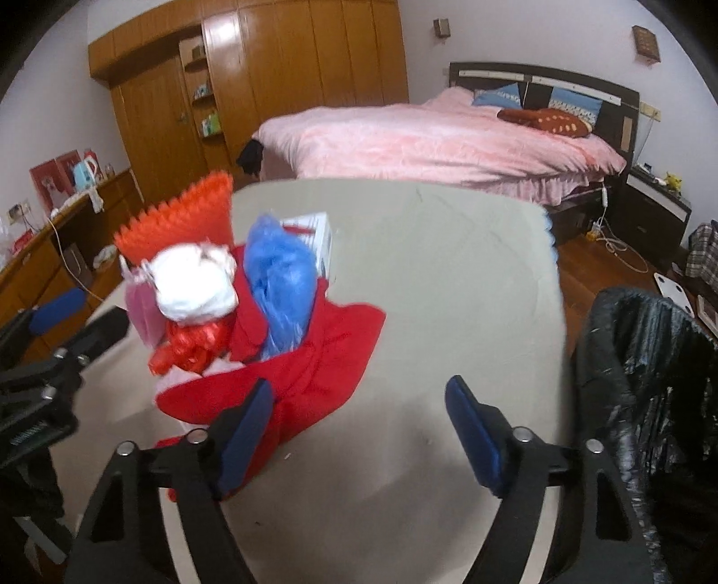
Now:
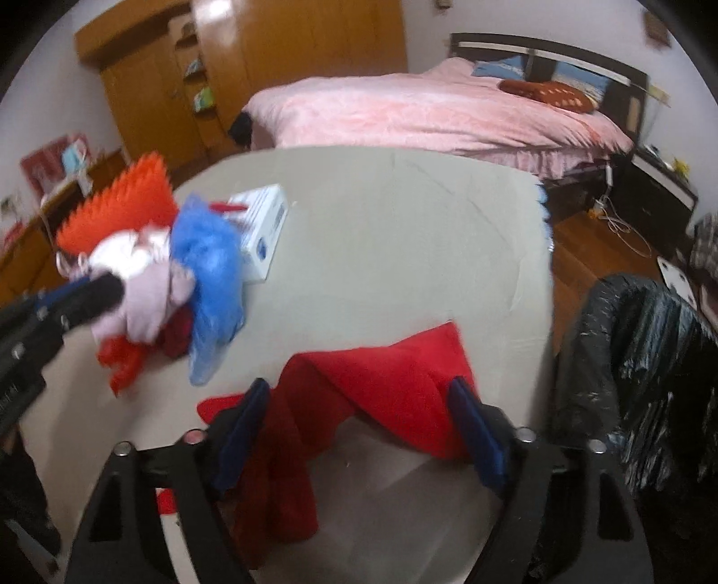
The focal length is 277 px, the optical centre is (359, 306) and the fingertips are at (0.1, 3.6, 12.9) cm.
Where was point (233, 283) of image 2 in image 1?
[310, 296]
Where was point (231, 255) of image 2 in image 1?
[310, 271]
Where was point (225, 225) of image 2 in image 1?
[302, 244]
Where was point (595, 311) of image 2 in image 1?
[601, 316]
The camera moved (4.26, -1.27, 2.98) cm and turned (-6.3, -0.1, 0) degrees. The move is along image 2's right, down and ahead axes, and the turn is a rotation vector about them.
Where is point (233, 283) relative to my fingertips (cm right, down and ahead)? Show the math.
In image 1: (310, 296)
Lens distortion: too large to triangulate
Depth ≈ 15.1 cm
Right of the camera ≈ -7.5 cm
Down from the camera ≈ -1.4 cm
Offset = (right, down, depth) − fingertips = (-7.5, -1.4, 15.1) − (0.1, 3.6, 12.9) = (-7.6, -5.0, 2.2) cm
Between the fingers? no
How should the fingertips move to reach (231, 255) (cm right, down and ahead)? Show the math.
In image 1: (310, 271)
Lens distortion: too large to triangulate
Depth ≈ 14.7 cm
Right of the camera ≈ -7.4 cm
Down from the camera ≈ -3.0 cm
Offset = (right, down, depth) − fingertips = (-7.4, -3.0, 14.7) − (0.1, 3.6, 12.9) = (-7.5, -6.6, 1.8) cm
Between the fingers? no
